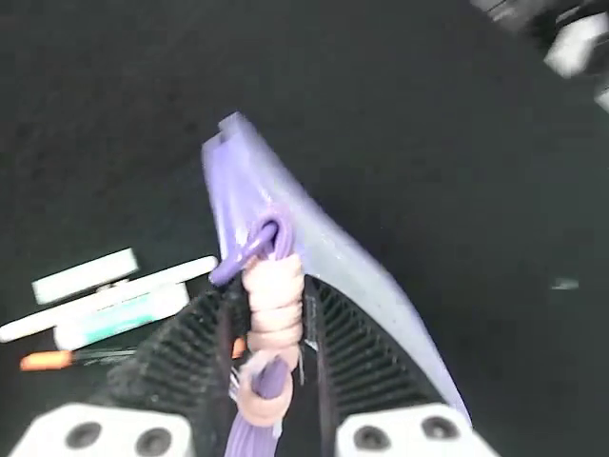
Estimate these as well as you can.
what's the real distance the spot at (17, 24) to the spot at (494, 430)
Answer in centimeters. A rough figure will do. Leave out the unit. 48
In this image, is the spot at (604, 424) over 20 centimeters away from the camera? Yes
Give me the depth of the spot at (470, 194). Answer in centimeters. A rough figure will do. Leave out the unit. 37
In this picture, how far from the camera is the spot at (17, 24) in centimeters? A rough figure will do. Leave out the unit. 32
How far off is the spot at (470, 194) from the spot at (439, 109) in centimeters? A rough figure will do. Leave out the unit. 8
How far is the spot at (439, 109) from me, looking through this camera in centimeters? A rough figure will do. Leave out the unit. 38
Say the depth of the spot at (316, 76). Answer in centimeters. A rough figure will do. Leave out the unit. 36
